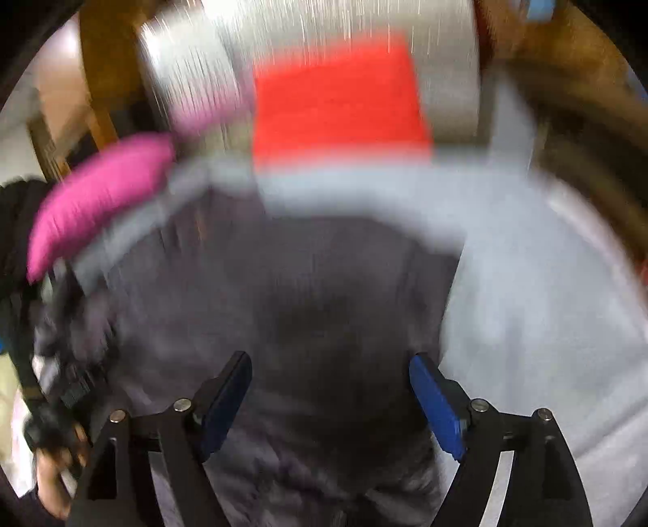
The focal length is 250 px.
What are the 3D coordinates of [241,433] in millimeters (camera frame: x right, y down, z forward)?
(-53, 93, 126)

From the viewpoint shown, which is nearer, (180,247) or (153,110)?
(180,247)

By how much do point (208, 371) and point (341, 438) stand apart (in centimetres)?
10.9

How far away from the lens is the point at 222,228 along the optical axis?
0.941 ft

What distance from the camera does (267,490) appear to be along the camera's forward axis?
0.332 feet

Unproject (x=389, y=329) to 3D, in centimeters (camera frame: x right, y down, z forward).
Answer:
(4.0, 3.0, 15.5)

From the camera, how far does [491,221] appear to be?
0.237 meters

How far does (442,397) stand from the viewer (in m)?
0.076

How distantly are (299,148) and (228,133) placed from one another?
408mm

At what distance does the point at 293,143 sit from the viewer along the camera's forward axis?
17.97 inches

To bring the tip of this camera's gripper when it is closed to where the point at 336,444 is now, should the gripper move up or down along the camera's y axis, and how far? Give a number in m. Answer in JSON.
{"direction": "down", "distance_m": 0.052}

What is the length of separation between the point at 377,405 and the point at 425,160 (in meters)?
0.386

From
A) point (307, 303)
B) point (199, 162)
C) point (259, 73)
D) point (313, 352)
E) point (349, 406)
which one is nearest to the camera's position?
point (349, 406)

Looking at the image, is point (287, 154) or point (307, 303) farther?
point (287, 154)

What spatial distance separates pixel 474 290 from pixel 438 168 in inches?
9.88

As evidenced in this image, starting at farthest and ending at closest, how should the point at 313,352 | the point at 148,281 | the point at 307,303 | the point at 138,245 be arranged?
the point at 138,245, the point at 148,281, the point at 307,303, the point at 313,352

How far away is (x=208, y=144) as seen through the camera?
69.7 cm

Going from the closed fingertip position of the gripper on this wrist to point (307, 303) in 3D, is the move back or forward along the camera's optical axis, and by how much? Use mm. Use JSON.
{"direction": "forward", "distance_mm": 51}

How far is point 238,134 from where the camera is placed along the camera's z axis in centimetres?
67.3

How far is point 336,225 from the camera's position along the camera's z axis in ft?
0.754

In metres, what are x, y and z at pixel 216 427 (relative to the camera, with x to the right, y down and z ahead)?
(-0.038, 0.050, 0.069)

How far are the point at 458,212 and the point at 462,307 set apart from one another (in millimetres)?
139

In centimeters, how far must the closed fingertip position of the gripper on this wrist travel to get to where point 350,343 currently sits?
2.7

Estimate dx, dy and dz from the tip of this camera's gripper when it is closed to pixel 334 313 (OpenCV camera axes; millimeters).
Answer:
(4, -16, 41)

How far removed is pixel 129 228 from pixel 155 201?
0.069 meters

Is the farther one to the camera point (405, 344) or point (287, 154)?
point (287, 154)

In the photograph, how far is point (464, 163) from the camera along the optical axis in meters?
0.342
